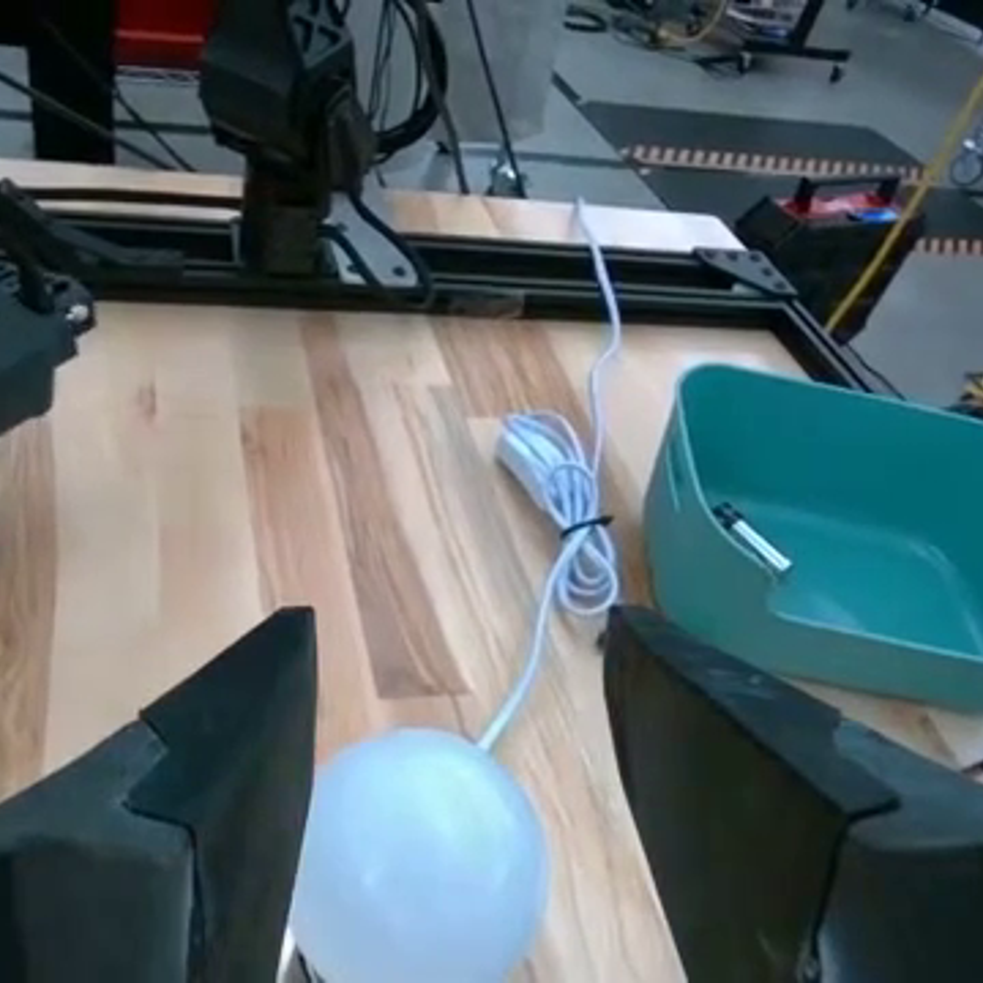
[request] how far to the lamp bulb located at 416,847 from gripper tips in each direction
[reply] 0.2 centimeters to the left, 7.0 centimeters down, 4.2 centimeters forward
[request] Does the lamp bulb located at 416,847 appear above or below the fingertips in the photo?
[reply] below
